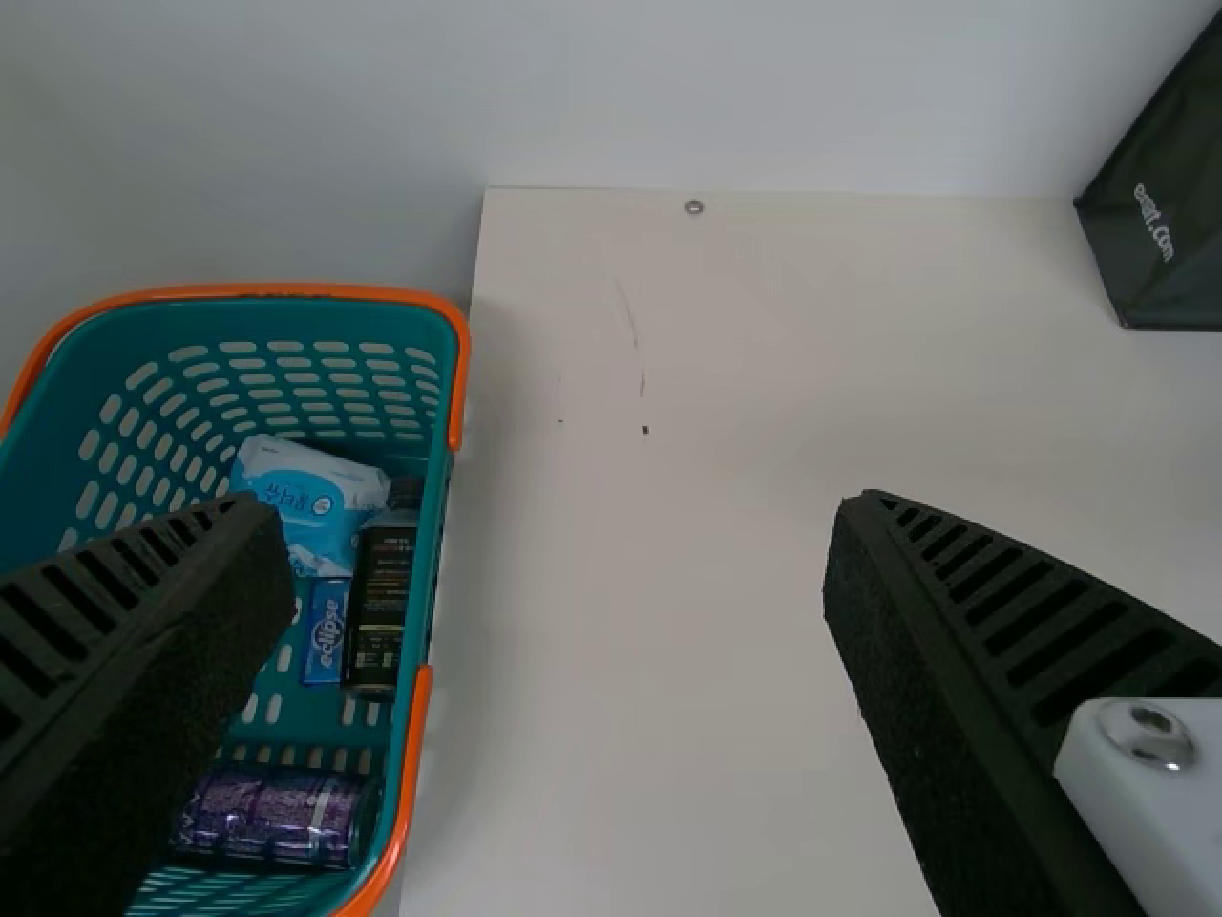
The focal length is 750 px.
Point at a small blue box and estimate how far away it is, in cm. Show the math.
Position in the image: (329, 600)
Opposite edges: (320, 682), (330, 579)
Apparent size = √((330 - 320)² + (682 - 579)²) = 103 px
Actual size ≈ 7.6 cm
Depth = focal length · actual size / apparent size = 750 · 7.6 / 103 = 55.3 cm
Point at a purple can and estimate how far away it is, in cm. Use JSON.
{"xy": [298, 816], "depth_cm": 46.2}
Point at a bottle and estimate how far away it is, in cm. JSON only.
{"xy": [375, 621], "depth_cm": 51.5}
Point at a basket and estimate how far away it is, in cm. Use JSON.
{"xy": [142, 392], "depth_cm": 52.7}
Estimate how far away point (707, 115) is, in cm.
54.2
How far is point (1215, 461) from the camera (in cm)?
49.3
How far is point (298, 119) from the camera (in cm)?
55.4
